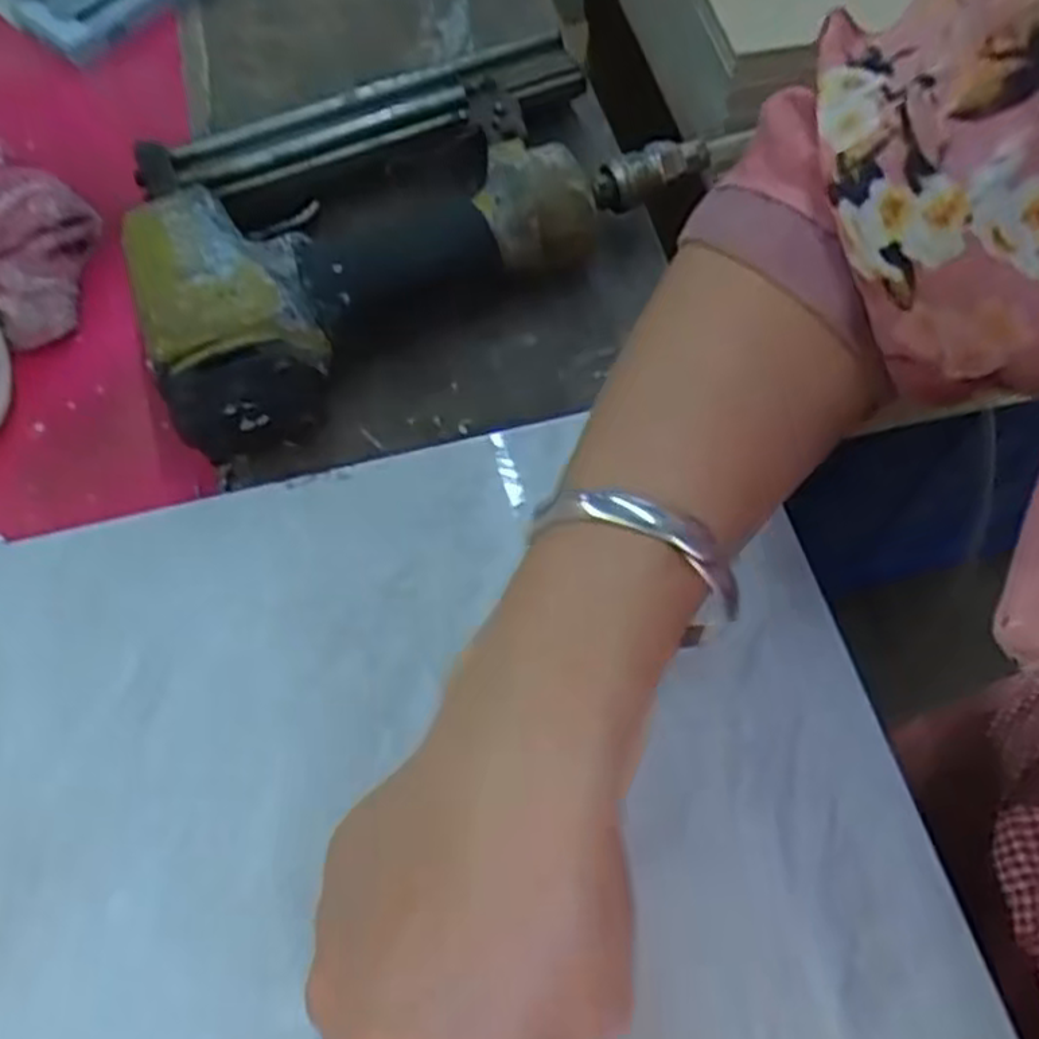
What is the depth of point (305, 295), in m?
0.391
